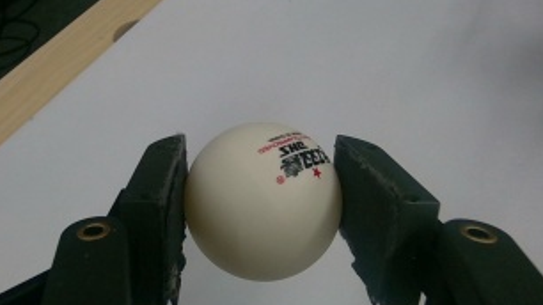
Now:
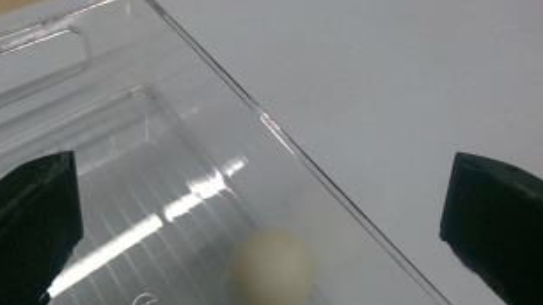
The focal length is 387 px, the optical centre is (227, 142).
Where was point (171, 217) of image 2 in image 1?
out of view
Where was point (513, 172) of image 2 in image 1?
on the gripper
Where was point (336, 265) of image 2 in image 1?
out of view
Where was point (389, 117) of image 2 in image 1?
out of view
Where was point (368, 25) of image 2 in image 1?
hidden
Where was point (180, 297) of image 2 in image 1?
out of view
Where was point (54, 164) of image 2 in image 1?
on the gripper
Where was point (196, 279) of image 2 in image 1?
out of view
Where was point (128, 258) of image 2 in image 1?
out of view
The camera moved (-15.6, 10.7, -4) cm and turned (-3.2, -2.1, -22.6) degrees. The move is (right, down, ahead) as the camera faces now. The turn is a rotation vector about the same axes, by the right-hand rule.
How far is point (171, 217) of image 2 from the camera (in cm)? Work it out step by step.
Same point in image 1: out of view, so can't triangulate
Depth ~ 22.3 cm
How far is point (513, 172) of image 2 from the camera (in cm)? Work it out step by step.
Same point in image 1: it moves with the camera, so can't triangulate
Depth ~ 7.8 cm
